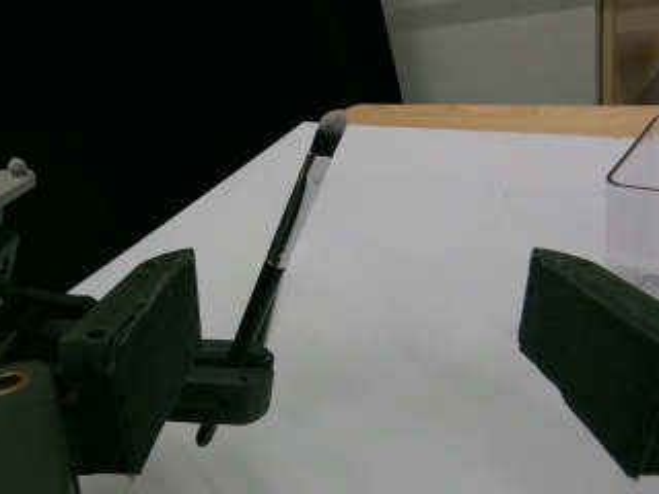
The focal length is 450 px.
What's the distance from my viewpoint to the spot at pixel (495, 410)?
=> The distance between the lens and the spot at pixel (495, 410) is 230 mm.
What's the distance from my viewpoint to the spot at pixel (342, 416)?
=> The distance between the lens and the spot at pixel (342, 416) is 257 mm.
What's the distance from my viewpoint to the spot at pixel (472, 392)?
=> The distance between the lens and the spot at pixel (472, 392) is 242 mm.
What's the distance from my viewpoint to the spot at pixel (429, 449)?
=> The distance between the lens and the spot at pixel (429, 449) is 226 mm.
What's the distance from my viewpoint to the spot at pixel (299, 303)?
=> The distance between the lens and the spot at pixel (299, 303) is 347 mm.
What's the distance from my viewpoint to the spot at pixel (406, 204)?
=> The distance between the lens and the spot at pixel (406, 204) is 402 mm.
